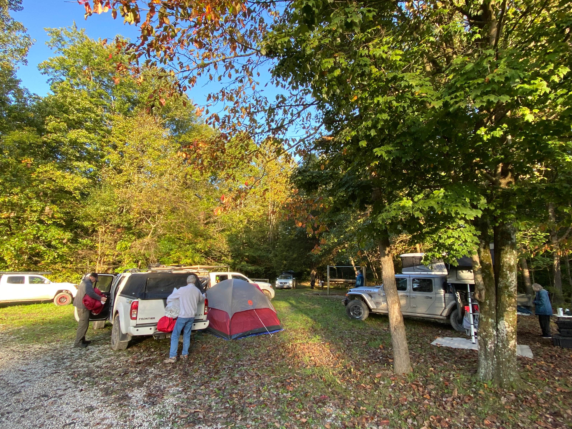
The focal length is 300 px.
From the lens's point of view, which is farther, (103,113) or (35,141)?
(103,113)

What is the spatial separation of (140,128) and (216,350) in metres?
15.7

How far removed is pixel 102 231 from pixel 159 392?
1553 centimetres

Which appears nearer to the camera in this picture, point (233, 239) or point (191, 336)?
point (191, 336)

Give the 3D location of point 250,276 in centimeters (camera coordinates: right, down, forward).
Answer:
(-335, 577, 2770)

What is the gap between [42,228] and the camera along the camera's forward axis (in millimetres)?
15067

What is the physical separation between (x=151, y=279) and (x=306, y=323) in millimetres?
4944

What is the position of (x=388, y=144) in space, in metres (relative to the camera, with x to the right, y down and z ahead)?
(1.28, -0.87, 3.91)

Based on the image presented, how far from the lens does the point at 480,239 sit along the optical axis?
485 centimetres

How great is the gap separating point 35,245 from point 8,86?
1011cm

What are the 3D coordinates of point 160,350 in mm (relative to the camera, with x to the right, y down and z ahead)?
(-2802, 3039, 6529)

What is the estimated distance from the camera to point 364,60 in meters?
3.63

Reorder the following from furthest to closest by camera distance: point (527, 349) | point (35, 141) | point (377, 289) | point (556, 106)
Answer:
1. point (35, 141)
2. point (377, 289)
3. point (527, 349)
4. point (556, 106)

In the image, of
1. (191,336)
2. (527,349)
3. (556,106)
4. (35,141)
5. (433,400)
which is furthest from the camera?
(35,141)

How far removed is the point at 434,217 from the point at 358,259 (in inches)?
540

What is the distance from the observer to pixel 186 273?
7111mm

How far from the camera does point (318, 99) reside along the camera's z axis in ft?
17.3

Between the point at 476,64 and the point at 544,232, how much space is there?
891cm

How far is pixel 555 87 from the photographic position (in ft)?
11.4

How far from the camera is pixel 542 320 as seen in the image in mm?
7673

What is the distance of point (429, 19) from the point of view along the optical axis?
4670 mm

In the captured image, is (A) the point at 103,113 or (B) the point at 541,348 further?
(A) the point at 103,113

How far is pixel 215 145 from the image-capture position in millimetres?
5287
